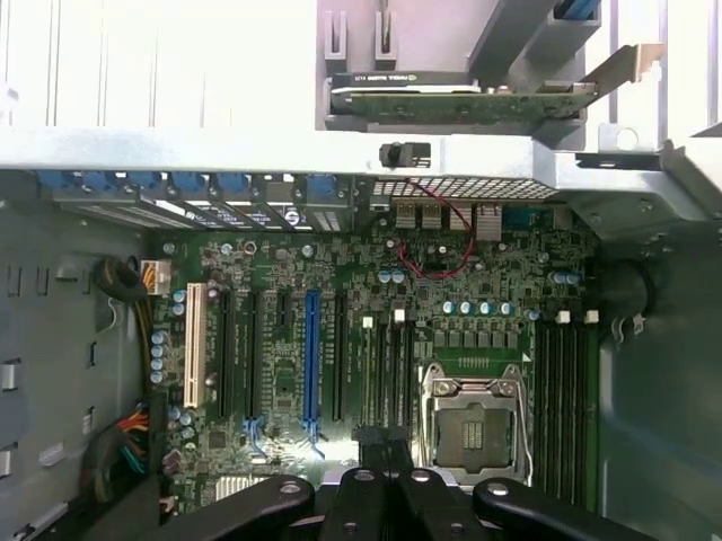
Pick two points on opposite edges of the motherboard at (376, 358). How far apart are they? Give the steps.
Physical size ≈ 32.1 cm
Endpoints: (153, 363), (595, 355)
Apparent size = √((595 − 153)² + (363 − 355)²) = 442 px
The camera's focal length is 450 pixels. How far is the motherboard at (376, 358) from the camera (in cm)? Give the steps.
Distance from the camera = focal length × physical size ÷ apparent size = 450 × 32.1 ÷ 442 = 32.7 cm
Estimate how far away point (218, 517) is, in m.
0.081
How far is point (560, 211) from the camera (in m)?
0.303
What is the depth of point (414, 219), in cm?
31.1
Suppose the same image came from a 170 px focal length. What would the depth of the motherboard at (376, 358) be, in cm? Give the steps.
Distance from the camera = focal length × physical size ÷ apparent size = 170 × 32.1 ÷ 442 = 12.3 cm
